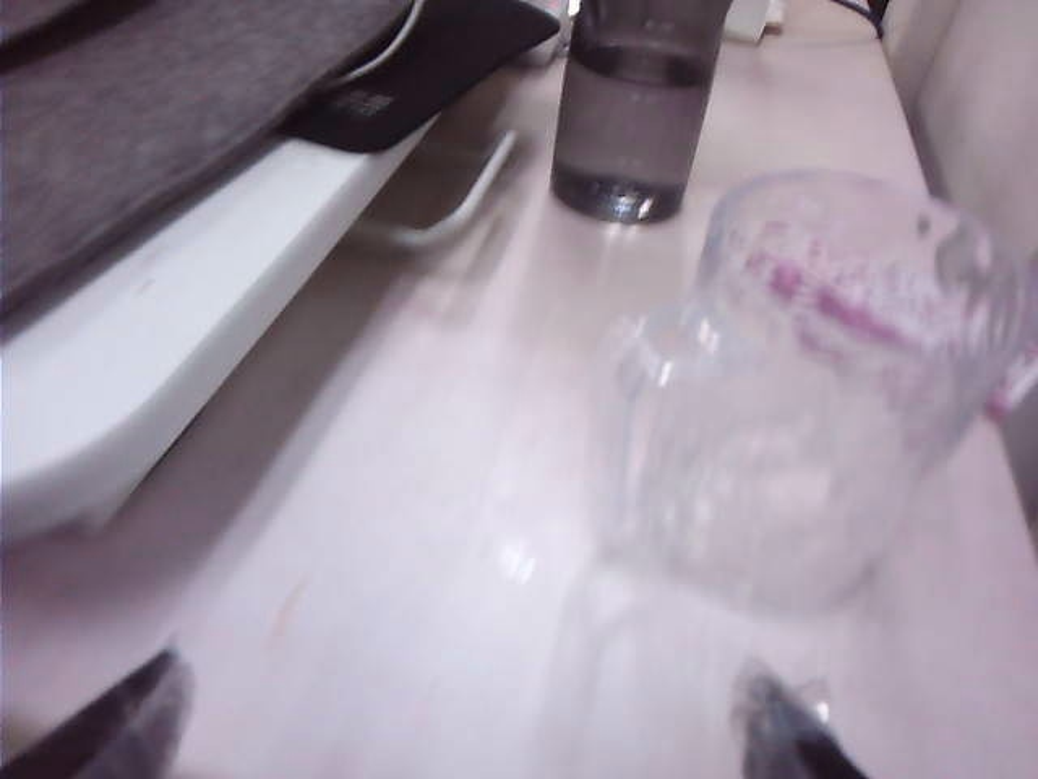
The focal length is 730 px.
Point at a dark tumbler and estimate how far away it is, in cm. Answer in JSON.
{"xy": [631, 106], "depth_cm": 35.0}
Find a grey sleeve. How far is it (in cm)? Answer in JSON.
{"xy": [114, 138], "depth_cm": 24.2}
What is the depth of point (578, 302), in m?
0.326
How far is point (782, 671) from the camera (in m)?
0.204
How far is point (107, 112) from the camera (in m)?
0.254
